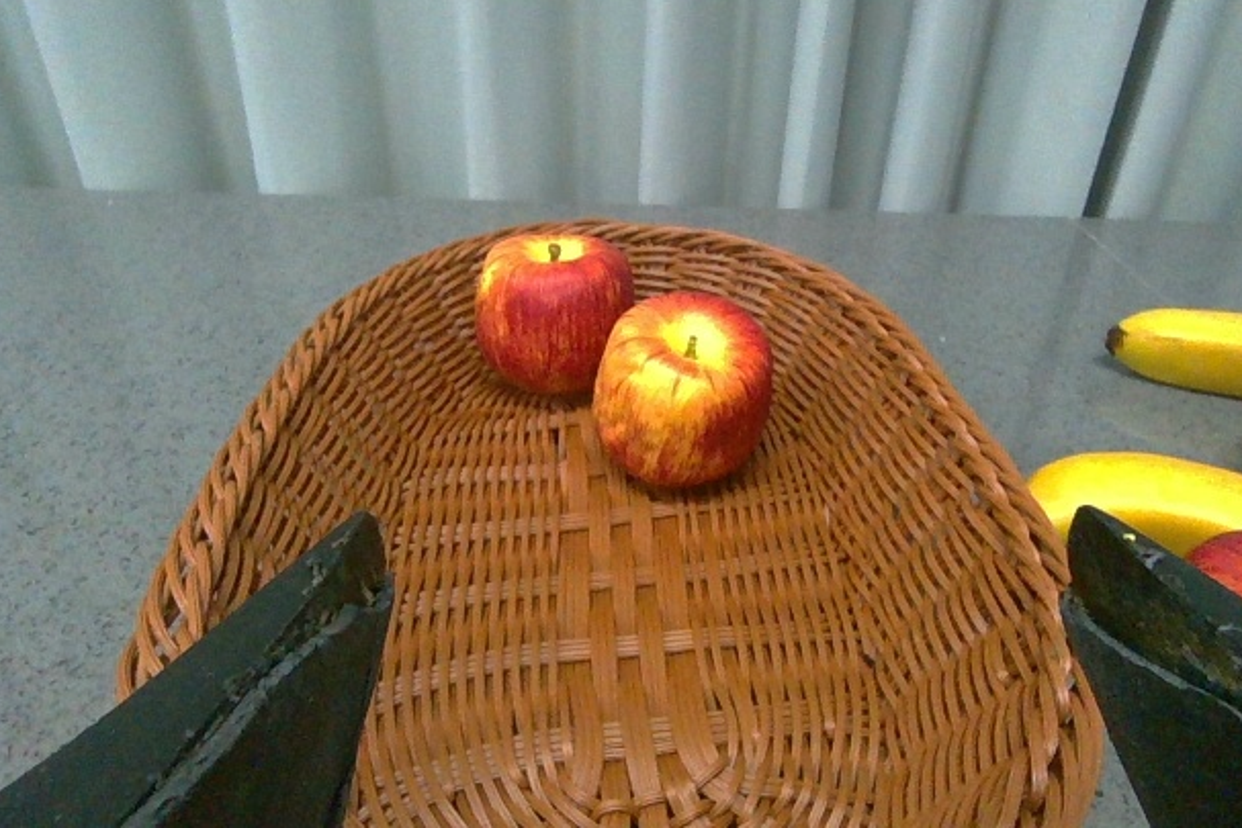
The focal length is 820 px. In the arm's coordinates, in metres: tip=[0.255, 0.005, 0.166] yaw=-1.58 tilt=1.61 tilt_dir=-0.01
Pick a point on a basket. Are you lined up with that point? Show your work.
Basket: pixel (817, 638)
Where the gripper would land, going straight down: below the image
Offset right in the image: about 0.051 m
Offset up in the image: about 0.103 m
Image right, in the arm's axes = (cos(yaw), sin(yaw)) = (cos(-1.58), sin(-1.58)) = (-0.009, -1.000)
Image up, in the arm's axes = (-sin(yaw), cos(yaw)) = (1.000, -0.009)
Move = offset right * image right + offset up * image up = 0.051 * (-0.009, -1.000) + 0.103 * (1.000, -0.009) = (0.103, -0.052) m
Target = tip + move = (0.255, 0.005) + (0.103, -0.052) = (0.358, -0.047) m
Distance to move = sqrt(0.103^2 + (-0.052)^2) = 0.115 m
Lined up (within 0.02 m)? 0.115 >= 0.02, so no
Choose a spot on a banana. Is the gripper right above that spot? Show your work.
Banana: pixel (1222, 352)
Where the gripper would land, going straight down: below the image
Offset right in the image: about 0.281 m
Offset up in the image: about 0.270 m
Image right, in the arm's axes = (cos(yaw), sin(yaw)) = (cos(-1.58), sin(-1.58)) = (-0.009, -1.000)
Image up, in the arm's axes = (-sin(yaw), cos(yaw)) = (1.000, -0.009)
Move = offset right * image right + offset up * image up = 0.281 * (-0.009, -1.000) + 0.270 * (1.000, -0.009) = (0.267, -0.283) m
Target = tip + move = (0.255, 0.005) + (0.267, -0.283) = (0.522, -0.278) m
Distance to move = sqrt(0.267^2 + (-0.283)^2) = 0.389 m
Lined up (within 0.02 m)? 0.389 >= 0.02, so no
